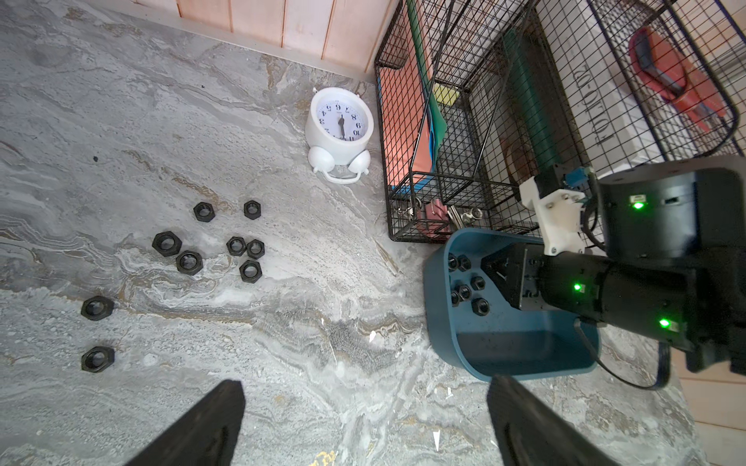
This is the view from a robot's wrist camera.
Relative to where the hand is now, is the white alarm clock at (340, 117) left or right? Left, judging by the image.
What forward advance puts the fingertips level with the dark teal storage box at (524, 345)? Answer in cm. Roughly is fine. About 21 centimeters, forward only.
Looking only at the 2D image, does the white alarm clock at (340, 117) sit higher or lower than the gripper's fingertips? The white alarm clock at (340, 117) is higher in the 2D image.
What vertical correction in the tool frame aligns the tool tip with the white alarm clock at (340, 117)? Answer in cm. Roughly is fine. Move the gripper 7 centimeters up.
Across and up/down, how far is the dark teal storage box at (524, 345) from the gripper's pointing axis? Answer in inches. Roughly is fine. You'd move 9 inches right and 8 inches down.
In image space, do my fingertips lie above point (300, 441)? Yes.
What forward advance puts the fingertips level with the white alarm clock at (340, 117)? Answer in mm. 318 millimeters forward.
